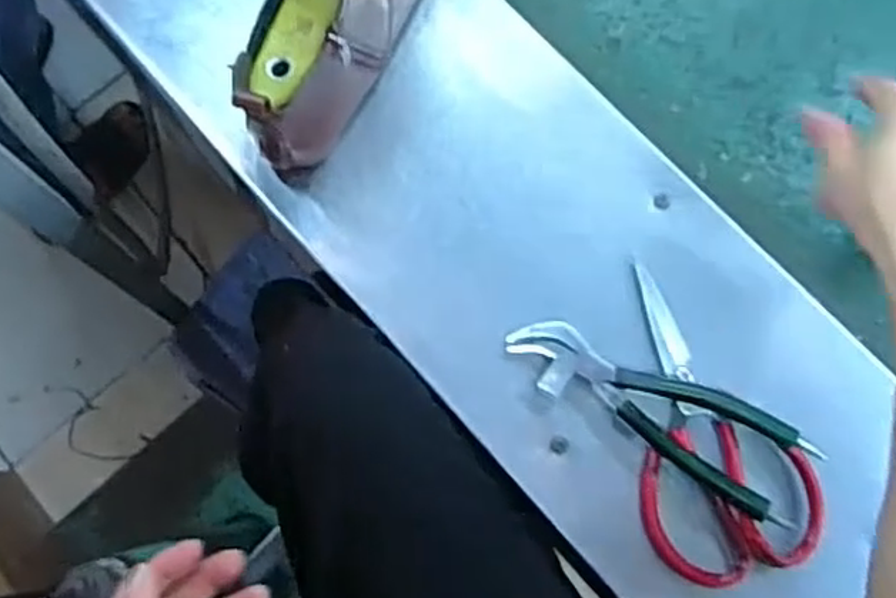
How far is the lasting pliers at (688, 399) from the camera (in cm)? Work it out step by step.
Edge pixels: (503, 347), (774, 508)
Actual span parallel to the image plane ≈ 19.9 cm
Span in the image = √((774 − 503)² + (508 − 347)²) = 315 px
Focal length ≈ 880 px
Depth = focal length × actual span ÷ span in the image = 880 × 19.9 ÷ 315 = 55.6 cm
